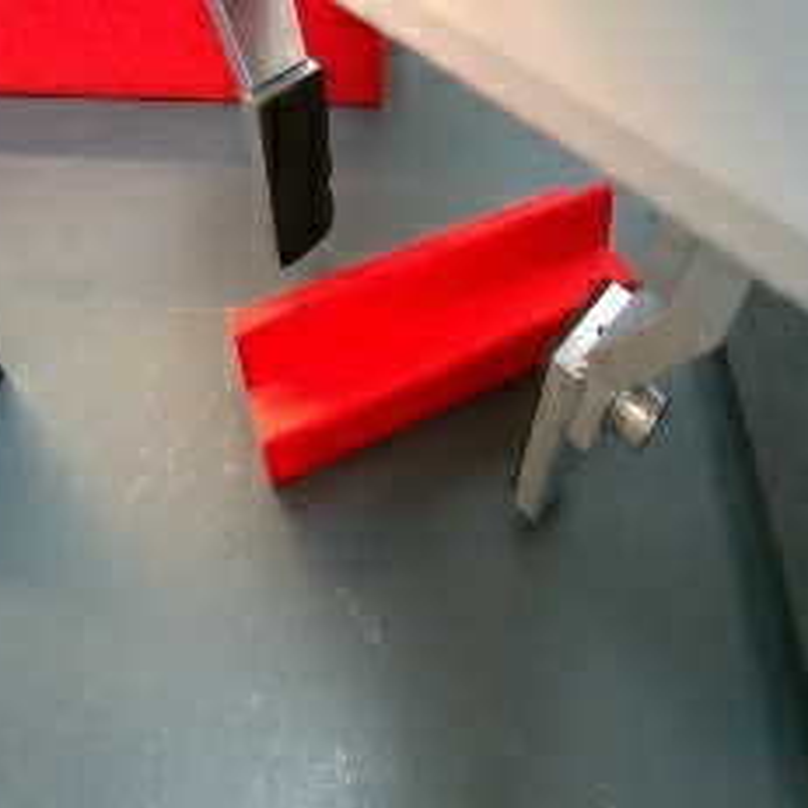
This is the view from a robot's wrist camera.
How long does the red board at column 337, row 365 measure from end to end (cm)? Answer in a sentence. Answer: In real life, the red board at column 337, row 365 is about 9.9 cm long.
